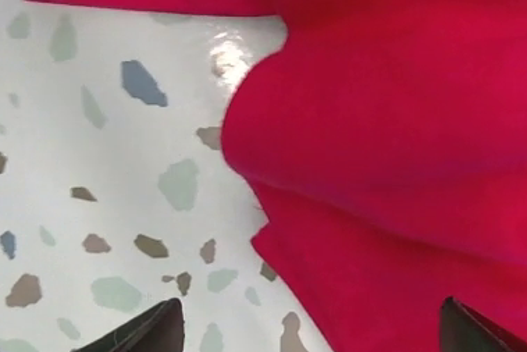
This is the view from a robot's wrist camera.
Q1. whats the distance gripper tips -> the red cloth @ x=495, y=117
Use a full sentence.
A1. The gap from the gripper tips to the red cloth @ x=495, y=117 is around 2.9 inches.

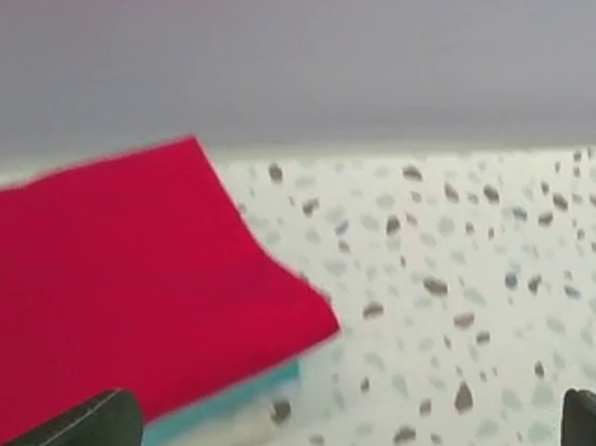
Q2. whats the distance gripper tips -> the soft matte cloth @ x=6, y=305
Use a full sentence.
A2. The gap from the gripper tips to the soft matte cloth @ x=6, y=305 is around 14.8 inches.

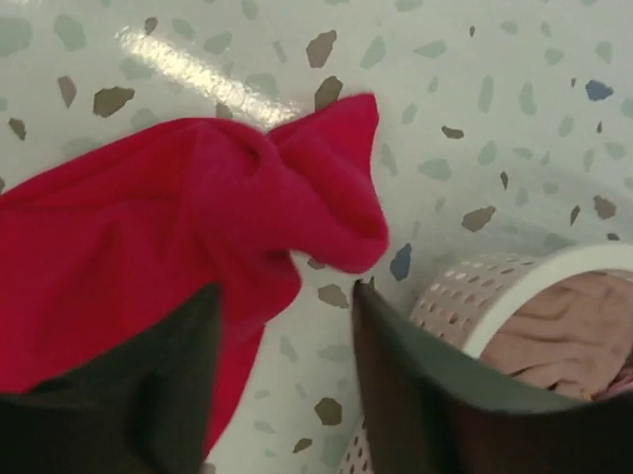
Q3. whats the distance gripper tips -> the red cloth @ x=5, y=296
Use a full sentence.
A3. The gap from the gripper tips to the red cloth @ x=5, y=296 is around 6.2 inches.

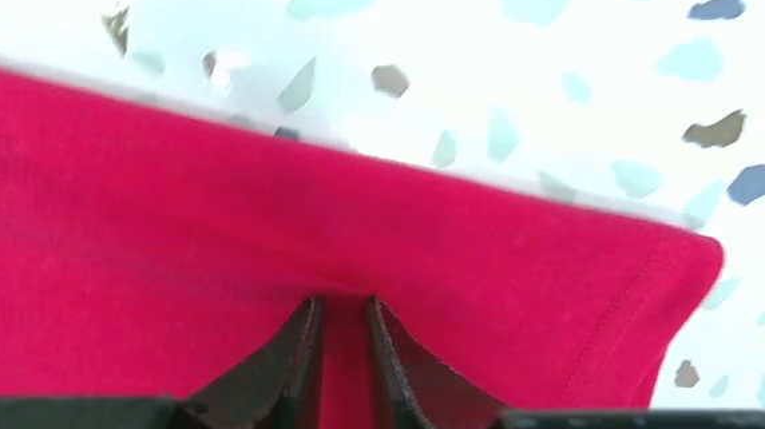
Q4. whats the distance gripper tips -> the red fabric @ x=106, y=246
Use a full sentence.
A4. The gap from the gripper tips to the red fabric @ x=106, y=246 is around 2.6 inches.

